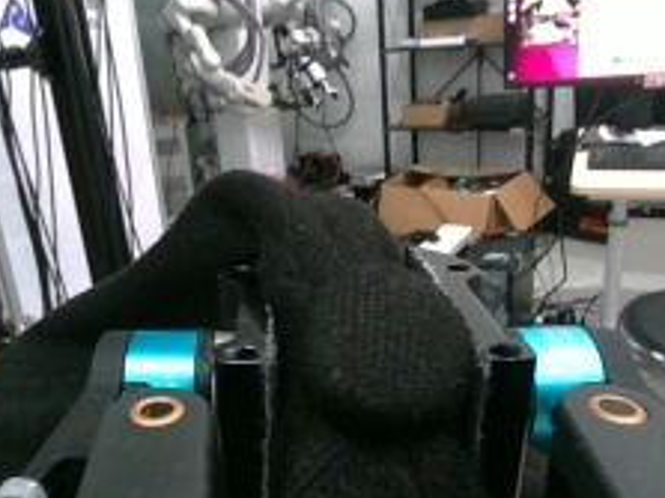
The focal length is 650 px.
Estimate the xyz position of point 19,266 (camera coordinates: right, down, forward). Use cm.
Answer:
(-92.4, 5.3, 183.6)

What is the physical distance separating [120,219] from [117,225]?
16 millimetres

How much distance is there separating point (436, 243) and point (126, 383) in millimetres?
1789

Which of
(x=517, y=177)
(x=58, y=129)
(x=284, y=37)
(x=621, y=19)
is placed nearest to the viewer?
(x=58, y=129)

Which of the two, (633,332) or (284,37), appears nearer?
(633,332)

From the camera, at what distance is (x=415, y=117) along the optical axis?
3.28 metres

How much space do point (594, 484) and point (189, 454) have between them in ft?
0.13

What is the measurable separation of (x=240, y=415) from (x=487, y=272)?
174.3 cm

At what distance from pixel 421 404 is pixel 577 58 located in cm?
175.5

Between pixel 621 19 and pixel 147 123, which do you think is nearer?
pixel 621 19

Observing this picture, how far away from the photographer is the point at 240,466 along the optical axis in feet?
0.26

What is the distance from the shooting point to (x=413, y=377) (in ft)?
0.27

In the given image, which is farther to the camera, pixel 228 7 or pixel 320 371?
pixel 228 7

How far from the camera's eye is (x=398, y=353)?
84mm

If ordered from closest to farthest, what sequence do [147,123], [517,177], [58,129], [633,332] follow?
[633,332] → [58,129] → [147,123] → [517,177]

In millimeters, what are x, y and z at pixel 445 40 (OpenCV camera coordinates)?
(536, -1003, 3212)

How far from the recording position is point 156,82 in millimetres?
3080

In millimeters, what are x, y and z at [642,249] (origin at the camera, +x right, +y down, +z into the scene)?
(801, 2, 1757)

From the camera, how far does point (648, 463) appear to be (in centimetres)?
6.4

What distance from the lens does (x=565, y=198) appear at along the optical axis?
9.445 ft

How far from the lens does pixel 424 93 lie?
3.47m

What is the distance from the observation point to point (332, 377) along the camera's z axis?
81mm

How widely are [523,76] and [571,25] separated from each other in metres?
0.16
